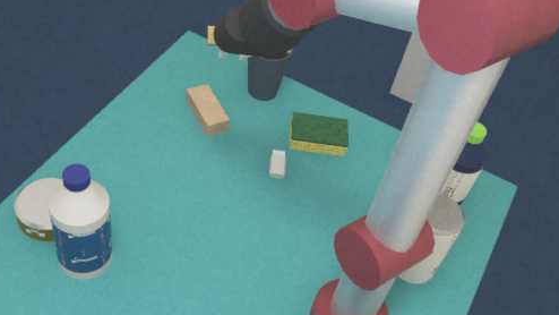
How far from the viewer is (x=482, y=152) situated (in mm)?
959

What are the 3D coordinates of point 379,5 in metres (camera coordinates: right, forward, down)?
(0.078, 0.545, -0.119)

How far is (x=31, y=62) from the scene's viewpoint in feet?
7.287

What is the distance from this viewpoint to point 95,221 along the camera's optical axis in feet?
2.550

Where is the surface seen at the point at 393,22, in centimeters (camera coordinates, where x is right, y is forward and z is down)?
(8.9, 54.9, -10.6)

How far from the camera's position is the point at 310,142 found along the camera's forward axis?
1040 mm

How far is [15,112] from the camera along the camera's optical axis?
207.0 cm

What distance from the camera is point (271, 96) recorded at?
3.652 ft

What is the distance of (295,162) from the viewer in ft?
3.409

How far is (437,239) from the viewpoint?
84.6cm

